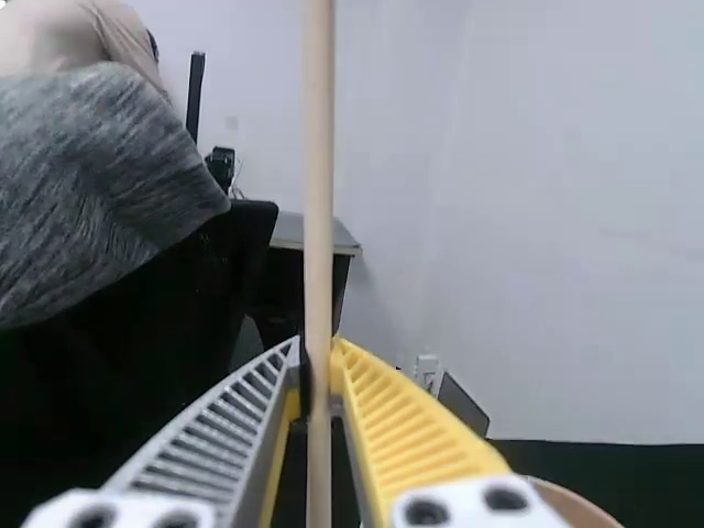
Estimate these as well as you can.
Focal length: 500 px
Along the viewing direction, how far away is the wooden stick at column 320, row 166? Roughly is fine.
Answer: 0.11 meters.
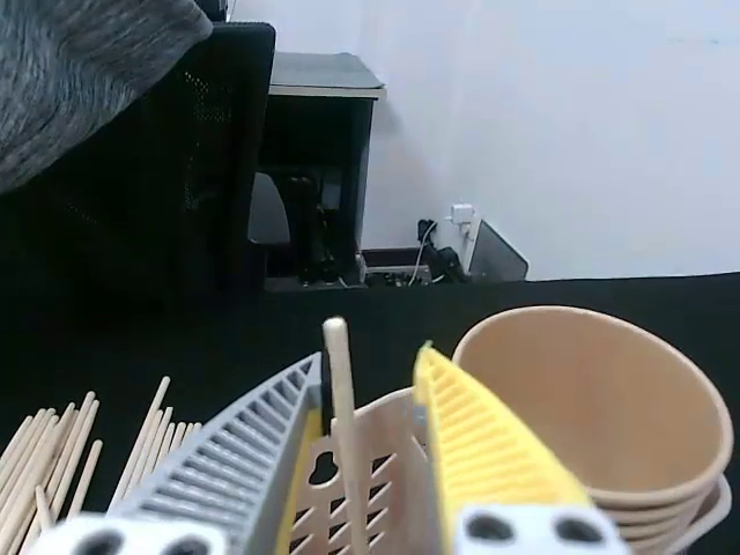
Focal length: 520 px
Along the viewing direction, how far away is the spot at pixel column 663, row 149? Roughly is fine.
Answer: 0.82 meters.
